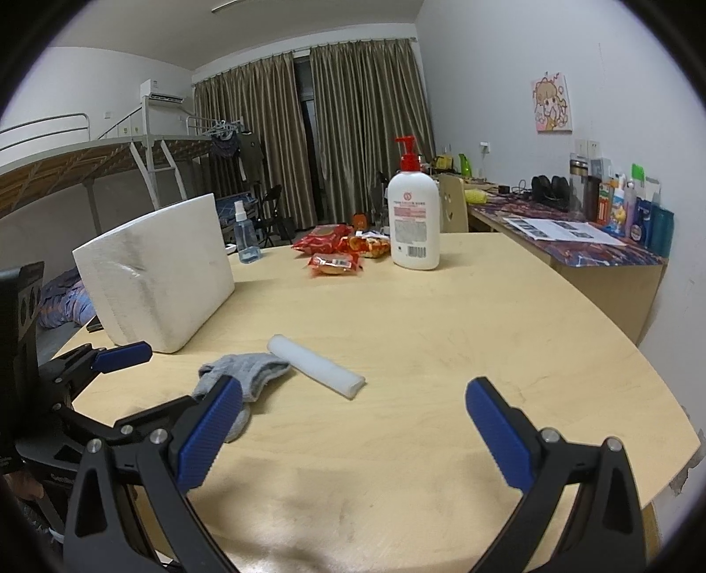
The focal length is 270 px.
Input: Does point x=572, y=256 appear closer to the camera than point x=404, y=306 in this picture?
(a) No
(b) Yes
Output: a
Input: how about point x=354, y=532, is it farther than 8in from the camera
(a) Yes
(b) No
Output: b
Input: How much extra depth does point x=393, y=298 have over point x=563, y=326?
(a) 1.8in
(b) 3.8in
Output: b
